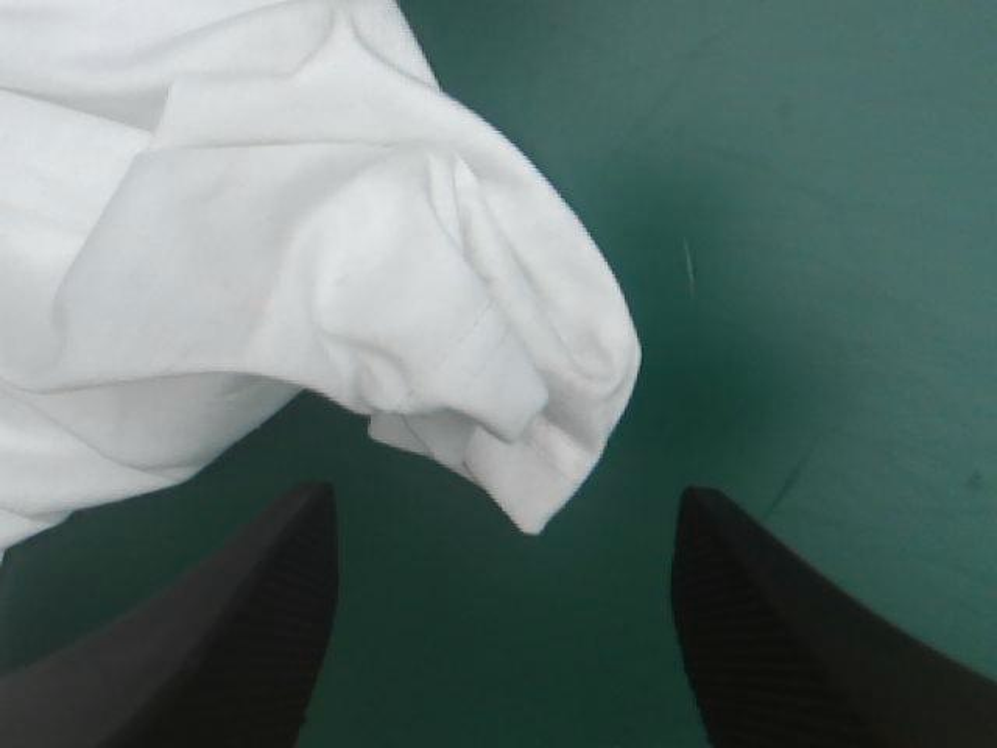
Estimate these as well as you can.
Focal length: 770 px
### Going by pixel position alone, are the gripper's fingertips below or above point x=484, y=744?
Above

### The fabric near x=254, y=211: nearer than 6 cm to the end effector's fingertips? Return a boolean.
False

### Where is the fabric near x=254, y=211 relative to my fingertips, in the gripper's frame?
Left: 4.7 cm, up: 4.4 cm, forward: 4.2 cm

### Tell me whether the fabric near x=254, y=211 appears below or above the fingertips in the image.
Above

